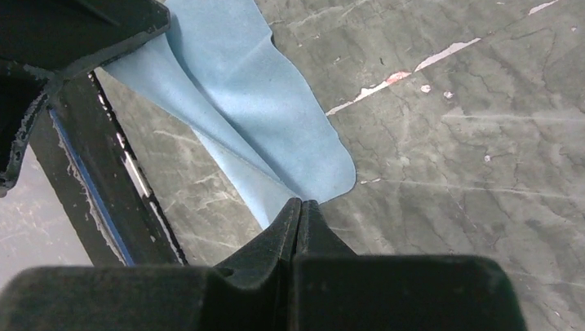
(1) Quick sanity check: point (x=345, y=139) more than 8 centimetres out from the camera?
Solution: Yes
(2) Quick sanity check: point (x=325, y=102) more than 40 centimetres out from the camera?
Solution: No
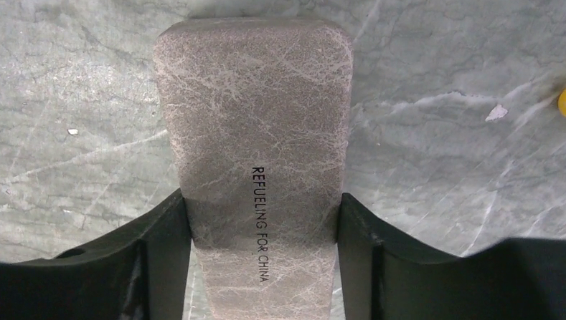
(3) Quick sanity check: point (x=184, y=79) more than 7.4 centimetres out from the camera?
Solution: Yes
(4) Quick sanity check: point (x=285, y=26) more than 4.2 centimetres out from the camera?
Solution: Yes
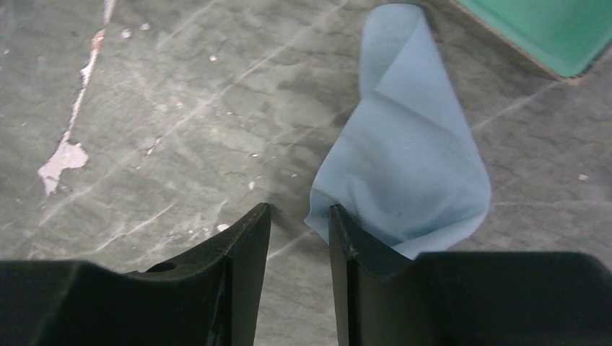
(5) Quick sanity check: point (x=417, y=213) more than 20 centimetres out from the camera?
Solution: No
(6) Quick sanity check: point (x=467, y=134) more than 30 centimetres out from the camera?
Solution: No
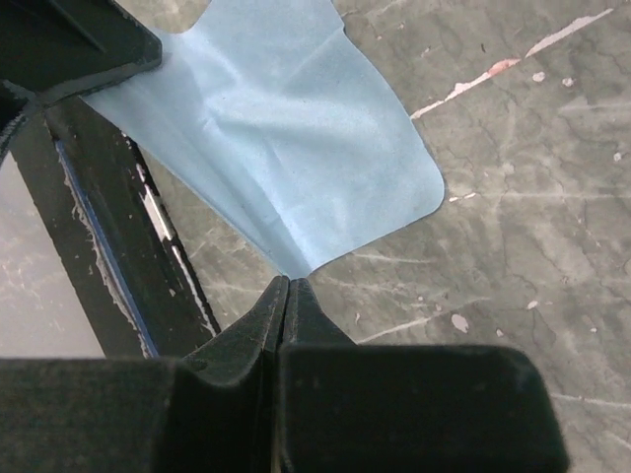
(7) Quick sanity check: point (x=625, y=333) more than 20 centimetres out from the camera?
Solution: No
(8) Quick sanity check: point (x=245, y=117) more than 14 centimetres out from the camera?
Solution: Yes
